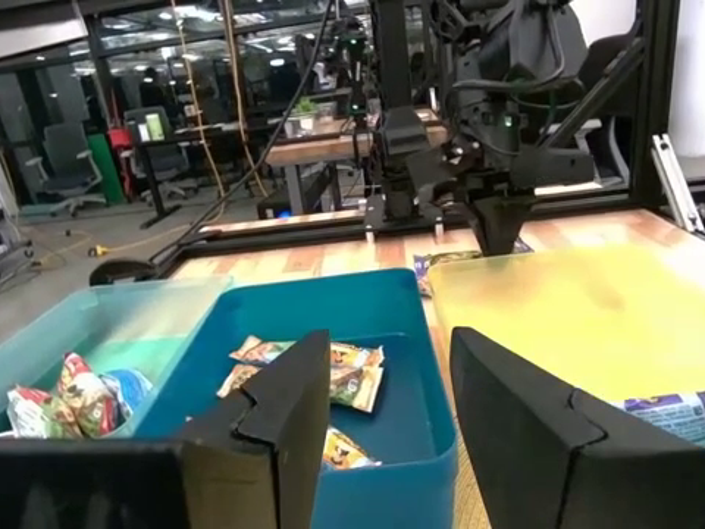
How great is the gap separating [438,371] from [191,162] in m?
4.417

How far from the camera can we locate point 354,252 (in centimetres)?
71.9

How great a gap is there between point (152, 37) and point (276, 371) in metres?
4.912

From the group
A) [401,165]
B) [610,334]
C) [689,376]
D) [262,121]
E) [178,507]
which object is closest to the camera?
[178,507]

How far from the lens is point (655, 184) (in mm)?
704

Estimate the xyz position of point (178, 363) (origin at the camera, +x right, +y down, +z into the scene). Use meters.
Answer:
(-0.130, 0.074, 0.353)

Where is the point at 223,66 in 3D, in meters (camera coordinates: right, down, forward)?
(-1.132, -1.738, 4.179)

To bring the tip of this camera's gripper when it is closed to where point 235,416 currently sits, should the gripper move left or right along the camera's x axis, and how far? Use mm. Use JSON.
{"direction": "left", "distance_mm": 26}

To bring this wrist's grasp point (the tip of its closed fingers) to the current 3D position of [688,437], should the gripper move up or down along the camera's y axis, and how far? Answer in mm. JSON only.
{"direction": "down", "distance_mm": 84}

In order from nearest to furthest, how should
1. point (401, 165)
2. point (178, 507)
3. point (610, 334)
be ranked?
point (178, 507), point (610, 334), point (401, 165)

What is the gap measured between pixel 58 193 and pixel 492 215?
16.649ft

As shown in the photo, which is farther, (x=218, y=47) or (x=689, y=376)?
(x=218, y=47)

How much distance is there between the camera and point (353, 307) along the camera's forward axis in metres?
0.470

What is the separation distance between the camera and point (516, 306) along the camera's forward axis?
1.613 ft

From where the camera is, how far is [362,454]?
28.5cm

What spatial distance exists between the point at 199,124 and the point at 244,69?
2.030 feet

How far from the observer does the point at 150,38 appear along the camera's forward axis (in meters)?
4.192

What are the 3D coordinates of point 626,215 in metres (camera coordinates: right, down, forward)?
(0.411, -0.074, 0.712)

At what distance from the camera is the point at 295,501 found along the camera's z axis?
6.9 cm

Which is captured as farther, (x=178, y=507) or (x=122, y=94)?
(x=122, y=94)

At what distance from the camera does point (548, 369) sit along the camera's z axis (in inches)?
15.20

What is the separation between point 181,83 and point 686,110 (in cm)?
394.6

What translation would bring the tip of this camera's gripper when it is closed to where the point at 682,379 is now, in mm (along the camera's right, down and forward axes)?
(236, 66, 241)

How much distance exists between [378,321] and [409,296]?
0.133 feet

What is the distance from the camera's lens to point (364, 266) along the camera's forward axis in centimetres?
65.7

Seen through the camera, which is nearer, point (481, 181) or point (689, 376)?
point (689, 376)

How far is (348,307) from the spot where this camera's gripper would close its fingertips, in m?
0.361
